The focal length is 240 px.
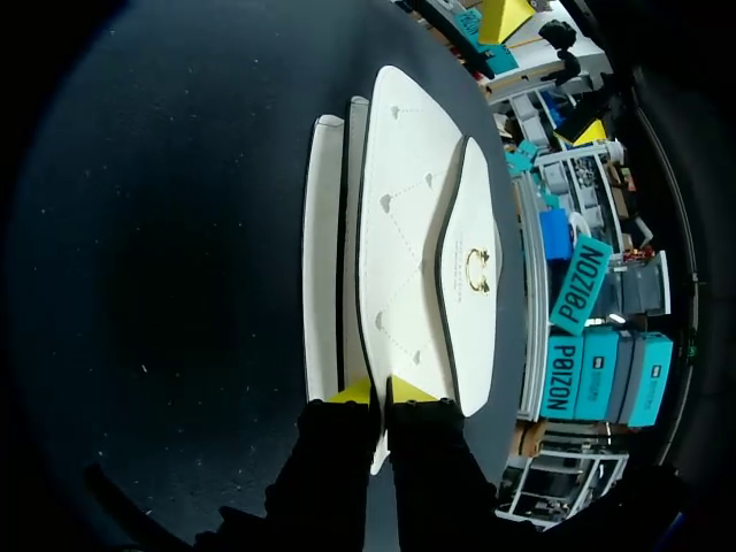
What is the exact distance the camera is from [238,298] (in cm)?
9.5

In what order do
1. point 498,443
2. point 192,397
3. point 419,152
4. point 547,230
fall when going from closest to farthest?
1. point 192,397
2. point 419,152
3. point 498,443
4. point 547,230

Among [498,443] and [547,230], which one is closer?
[498,443]

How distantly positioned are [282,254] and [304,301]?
0.085 feet

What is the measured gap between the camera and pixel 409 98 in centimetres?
10.3

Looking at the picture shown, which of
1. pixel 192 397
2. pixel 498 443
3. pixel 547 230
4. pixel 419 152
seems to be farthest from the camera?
pixel 547 230

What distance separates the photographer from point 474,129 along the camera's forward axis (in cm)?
32.9

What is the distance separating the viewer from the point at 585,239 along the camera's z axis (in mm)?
622

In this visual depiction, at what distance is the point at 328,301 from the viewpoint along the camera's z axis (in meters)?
0.124

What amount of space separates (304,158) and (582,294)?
0.926m

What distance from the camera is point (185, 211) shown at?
78mm

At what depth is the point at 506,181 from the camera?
421 millimetres

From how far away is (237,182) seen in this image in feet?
0.312

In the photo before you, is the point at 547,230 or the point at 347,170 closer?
the point at 347,170

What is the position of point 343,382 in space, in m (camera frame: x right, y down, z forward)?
(-0.019, 0.048, 0.114)

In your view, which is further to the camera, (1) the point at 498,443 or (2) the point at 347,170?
(1) the point at 498,443

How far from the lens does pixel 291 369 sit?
0.110 meters

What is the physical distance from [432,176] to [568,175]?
2.903 metres

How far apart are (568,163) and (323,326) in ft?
9.965

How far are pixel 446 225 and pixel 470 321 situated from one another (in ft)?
0.199

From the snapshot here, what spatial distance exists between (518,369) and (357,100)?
18.60 inches

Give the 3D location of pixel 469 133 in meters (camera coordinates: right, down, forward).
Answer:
(0.138, -0.238, 0.309)

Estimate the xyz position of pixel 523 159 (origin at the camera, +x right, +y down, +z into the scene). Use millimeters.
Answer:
(1341, -1192, 1777)
